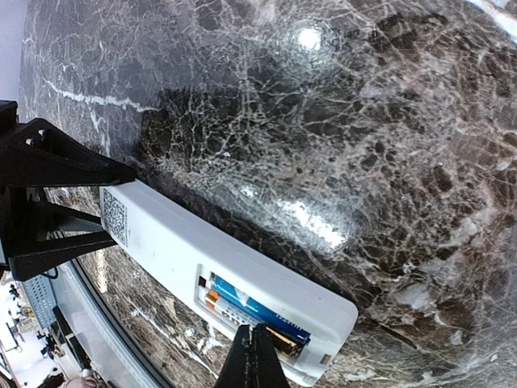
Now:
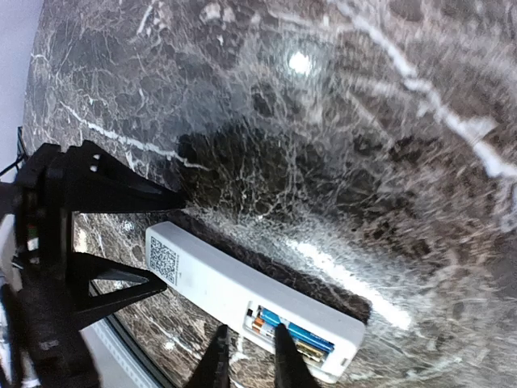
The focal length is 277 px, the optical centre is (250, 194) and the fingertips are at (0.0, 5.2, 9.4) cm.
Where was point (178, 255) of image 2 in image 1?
[126, 207]
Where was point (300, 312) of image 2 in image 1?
[263, 283]
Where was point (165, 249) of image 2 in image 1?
[115, 202]
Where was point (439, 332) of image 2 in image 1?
[467, 317]
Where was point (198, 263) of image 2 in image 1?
[145, 216]
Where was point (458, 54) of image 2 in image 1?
out of view
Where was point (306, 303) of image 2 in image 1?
[272, 271]
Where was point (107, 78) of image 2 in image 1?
[75, 40]
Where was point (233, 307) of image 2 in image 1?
[182, 274]
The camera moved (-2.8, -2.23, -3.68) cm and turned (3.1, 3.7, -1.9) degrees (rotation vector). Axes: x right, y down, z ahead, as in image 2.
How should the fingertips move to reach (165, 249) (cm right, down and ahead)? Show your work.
Same point in image 1: (115, 202)
Lens distortion: too large to triangulate
Depth by eye ≈ 17.0 cm
Right of the camera ≈ -5.5 cm
Down from the camera ≈ 3.5 cm
From the fingertips = (right, down, depth) - fingertips = (-5.5, 3.5, 17.0) - (0.0, 5.2, 9.4) = (-5.5, -1.7, 7.6) cm
Between the fingers? no
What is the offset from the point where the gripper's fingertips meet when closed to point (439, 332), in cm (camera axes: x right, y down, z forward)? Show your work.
Same point in image 1: (467, 317)
Lens distortion: too large to triangulate
Depth by eye ≈ 10.4 cm
Right of the camera ≈ 9.4 cm
Down from the camera ≈ 6.9 cm
From the fingertips = (right, down, depth) - fingertips = (9.4, 6.9, 10.4) - (0.0, 5.2, 9.4) = (9.4, 1.7, 1.0) cm
Between the fingers? no
